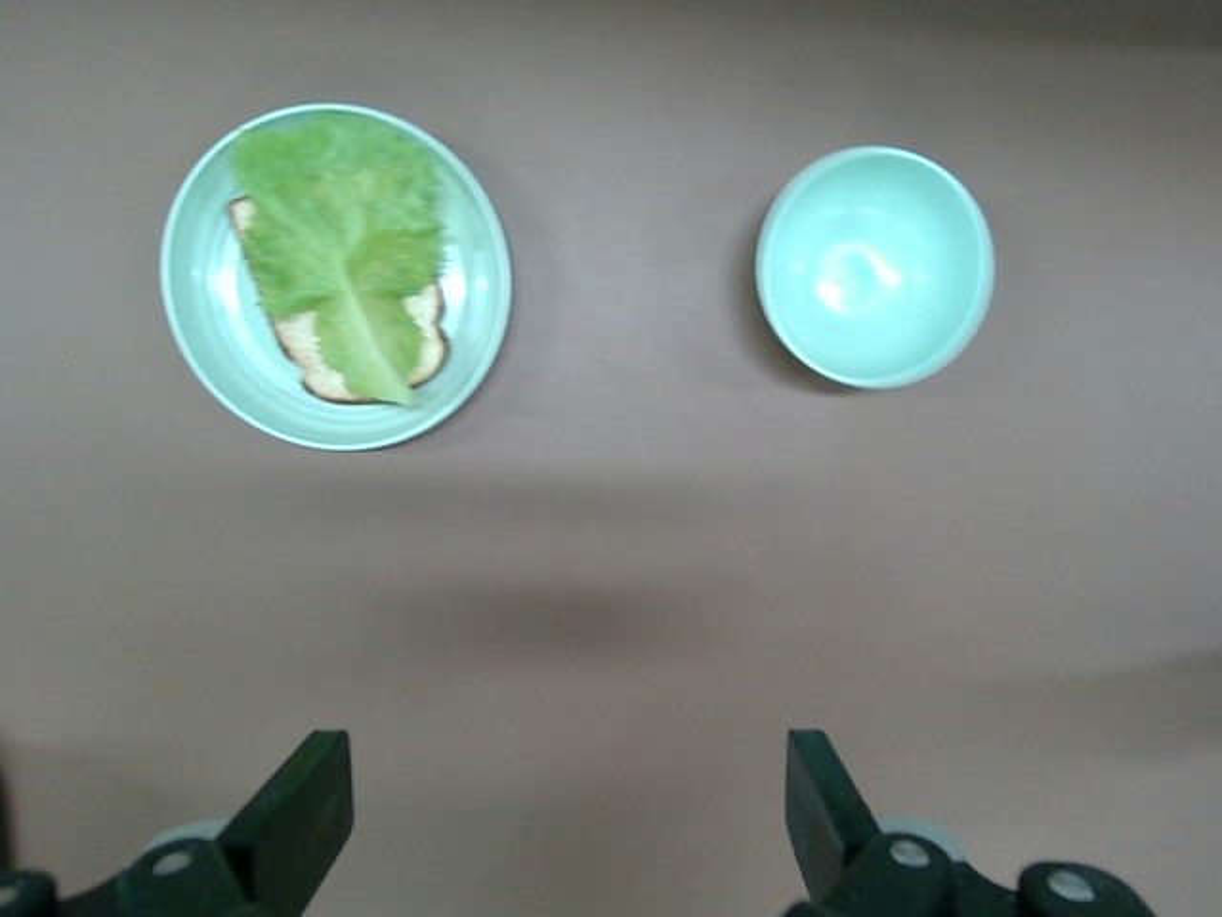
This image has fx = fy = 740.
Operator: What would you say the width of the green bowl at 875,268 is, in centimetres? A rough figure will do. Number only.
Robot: 14
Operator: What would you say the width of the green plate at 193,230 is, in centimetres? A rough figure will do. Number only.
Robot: 20
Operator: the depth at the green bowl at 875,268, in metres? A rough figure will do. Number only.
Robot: 0.46
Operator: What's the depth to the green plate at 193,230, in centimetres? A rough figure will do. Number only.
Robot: 43
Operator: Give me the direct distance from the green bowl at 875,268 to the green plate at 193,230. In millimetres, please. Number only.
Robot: 411
